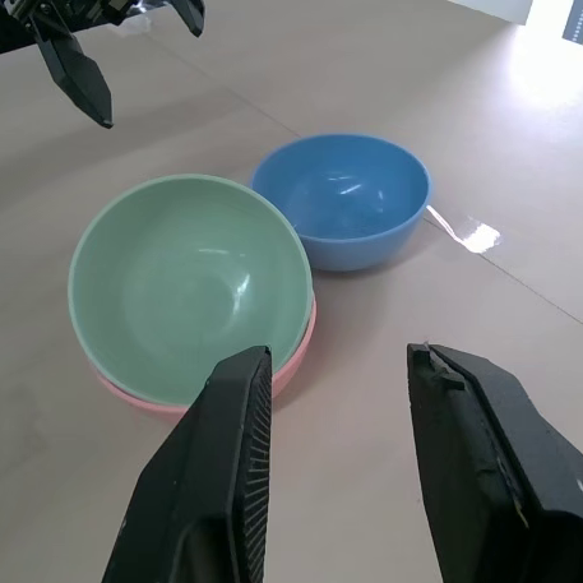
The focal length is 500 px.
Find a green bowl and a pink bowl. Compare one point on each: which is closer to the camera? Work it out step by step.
Green bowl: at (189, 274), depth ≈ 30.2 cm
Pink bowl: at (288, 370), depth ≈ 27.4 cm
Depths: 27.4 < 30.2
Closer: pink bowl
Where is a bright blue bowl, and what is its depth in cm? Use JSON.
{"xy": [350, 191], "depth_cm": 41.3}
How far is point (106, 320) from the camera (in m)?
0.27
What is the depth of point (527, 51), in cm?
60.6
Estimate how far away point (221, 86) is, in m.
0.56
